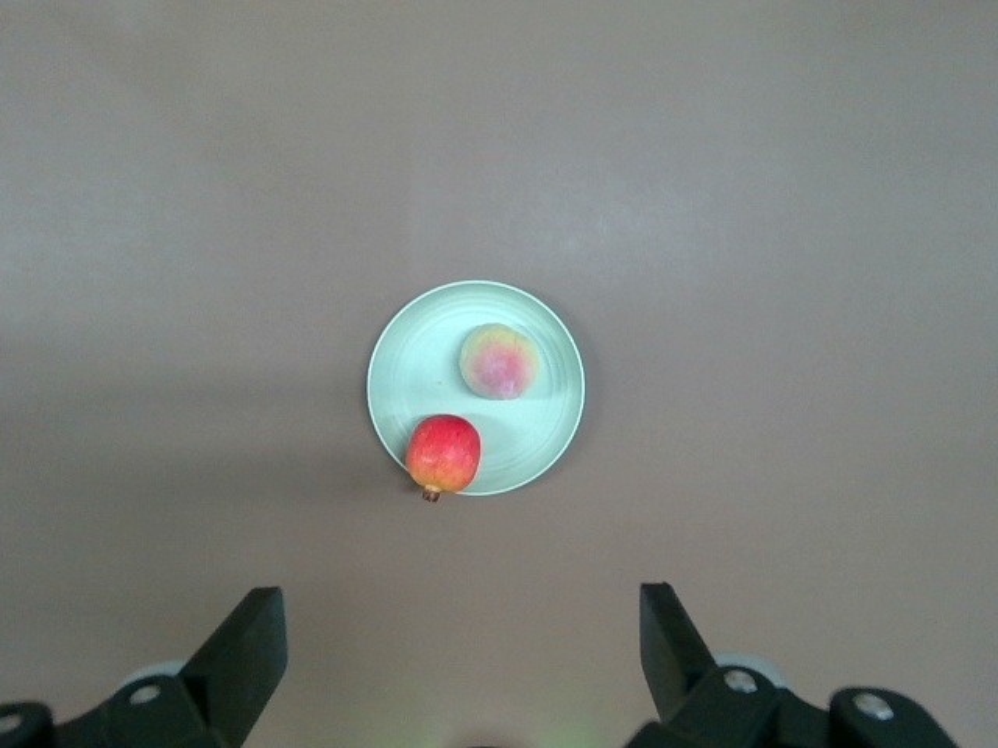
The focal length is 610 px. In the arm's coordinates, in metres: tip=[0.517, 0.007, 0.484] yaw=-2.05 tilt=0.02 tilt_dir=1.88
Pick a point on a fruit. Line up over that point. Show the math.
Fruit: at (445, 444)
Going straight down, the gripper lands at: (492, 381)
Offset right in the picture ≈ -0.047 m
Offset up in the picture ≈ -0.062 m
Picture right, in the arm's axes = (cos(yaw), sin(yaw)) = (cos(-2.05), sin(-2.05)) = (-0.461, -0.887)
Picture up, in the arm's axes = (-sin(yaw), cos(yaw)) = (0.887, -0.461)
Move = offset right × picture right + offset up × picture up = -0.047 × (-0.461, -0.887) + (-0.062) × (0.887, -0.461) = (-0.033, 0.070) m
Target = tip + move = (0.517, 0.007) + (-0.033, 0.070) = (0.484, 0.077) m
Distance to move = √((-0.033)² + 0.070²) = 0.077 m
Already lined up (within 0.02 m)? 0.077 ≥ 0.02, so no
